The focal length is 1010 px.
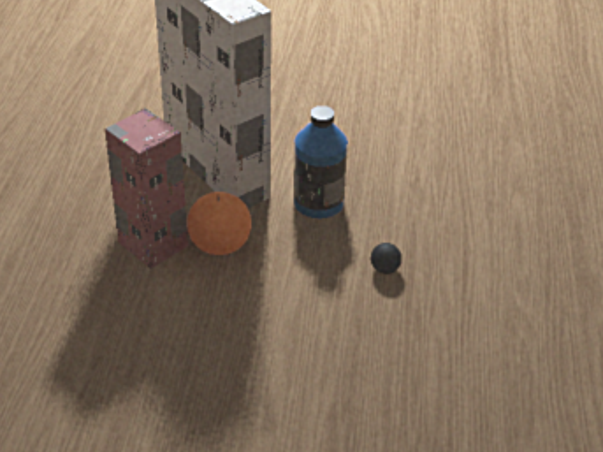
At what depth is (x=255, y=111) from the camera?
1.291 meters

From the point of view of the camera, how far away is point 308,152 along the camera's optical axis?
1.311 meters

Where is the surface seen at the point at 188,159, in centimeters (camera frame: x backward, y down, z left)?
(-144.3, -9.6, 16.2)

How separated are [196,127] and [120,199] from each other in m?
0.175

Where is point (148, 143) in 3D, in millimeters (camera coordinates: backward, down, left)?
(-1187, -98, 182)

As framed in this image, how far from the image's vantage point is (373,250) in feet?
4.231

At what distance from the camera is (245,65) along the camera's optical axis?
1.233 m

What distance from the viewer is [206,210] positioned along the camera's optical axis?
50.21 inches

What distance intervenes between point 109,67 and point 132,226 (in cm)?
46.2

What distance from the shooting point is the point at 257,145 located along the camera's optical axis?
1329 mm

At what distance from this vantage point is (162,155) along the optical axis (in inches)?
47.37

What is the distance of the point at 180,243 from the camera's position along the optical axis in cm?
131.6

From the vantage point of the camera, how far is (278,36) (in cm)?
172.8

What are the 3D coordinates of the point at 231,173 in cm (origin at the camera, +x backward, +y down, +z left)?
(-134.8, -7.1, 9.5)

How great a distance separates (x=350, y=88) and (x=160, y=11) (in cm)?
39.6
